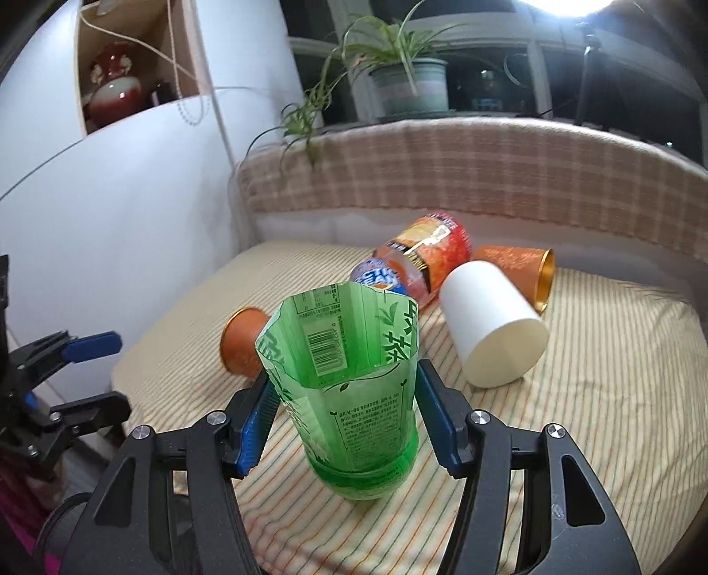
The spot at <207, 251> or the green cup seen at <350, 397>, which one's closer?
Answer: the green cup seen at <350, 397>
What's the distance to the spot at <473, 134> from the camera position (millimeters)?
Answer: 276 millimeters
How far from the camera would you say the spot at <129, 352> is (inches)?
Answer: 13.7 inches
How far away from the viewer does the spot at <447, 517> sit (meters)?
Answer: 0.122 meters
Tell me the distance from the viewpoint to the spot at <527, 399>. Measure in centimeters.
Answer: 17.4 centimeters
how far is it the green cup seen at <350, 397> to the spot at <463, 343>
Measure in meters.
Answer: 0.134 meters
